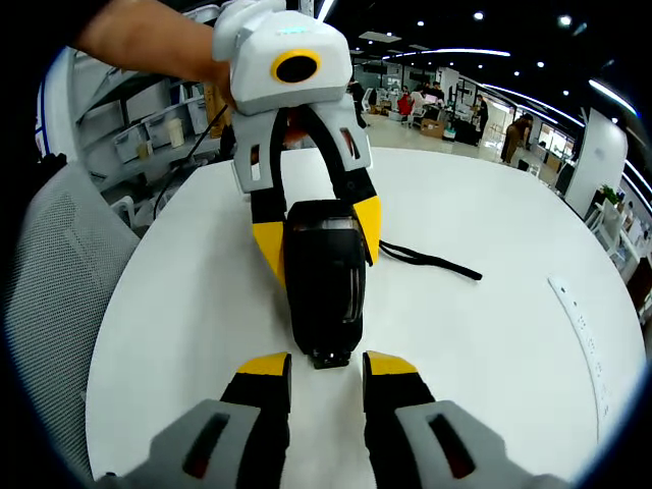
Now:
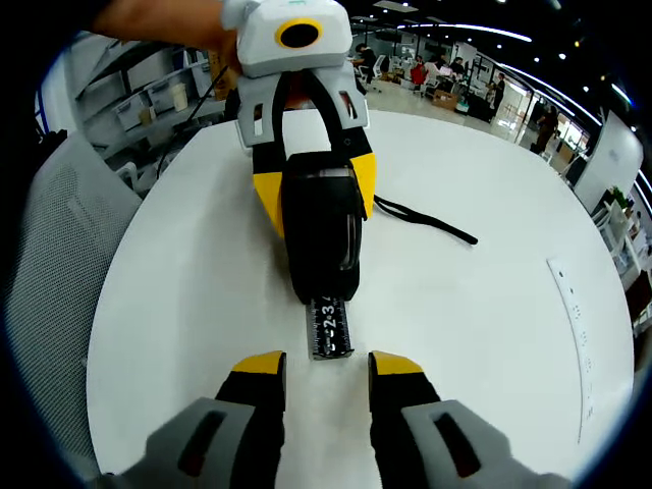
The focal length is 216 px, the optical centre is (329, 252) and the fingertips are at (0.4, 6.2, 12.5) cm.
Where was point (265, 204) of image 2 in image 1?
[266, 255]
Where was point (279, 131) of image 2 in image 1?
[278, 175]
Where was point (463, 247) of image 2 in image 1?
[467, 283]
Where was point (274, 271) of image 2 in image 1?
[275, 319]
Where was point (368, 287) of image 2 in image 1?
[372, 330]
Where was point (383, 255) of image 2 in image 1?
[388, 299]
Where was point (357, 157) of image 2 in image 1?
[360, 202]
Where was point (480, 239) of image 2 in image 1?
[484, 274]
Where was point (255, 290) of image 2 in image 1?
[256, 337]
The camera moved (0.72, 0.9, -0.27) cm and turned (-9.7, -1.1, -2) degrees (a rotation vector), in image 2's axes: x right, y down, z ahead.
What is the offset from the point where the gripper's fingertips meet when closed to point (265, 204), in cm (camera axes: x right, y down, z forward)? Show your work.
In image 1: (266, 255)
Lens distortion: too large to triangulate
Depth ≈ 13.7 cm
Right of the camera ≈ -4.3 cm
Down from the camera ≈ -3.2 cm
From the fingertips = (right, down, depth) - fingertips = (-4.3, -3.2, 13.7) - (0.4, 6.2, 12.5) = (-4.7, -9.4, 1.2) cm
Would the fingertips close on that exact spot? no
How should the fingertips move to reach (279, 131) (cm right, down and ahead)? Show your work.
In image 1: (278, 175)
Lens distortion: too large to triangulate
Depth ≈ 13.2 cm
Right of the camera ≈ -3.5 cm
Down from the camera ≈ -8.5 cm
From the fingertips = (right, down, depth) - fingertips = (-3.5, -8.5, 13.2) - (0.4, 6.2, 12.5) = (-3.9, -14.7, 0.7) cm
Would the fingertips close on that exact spot? no
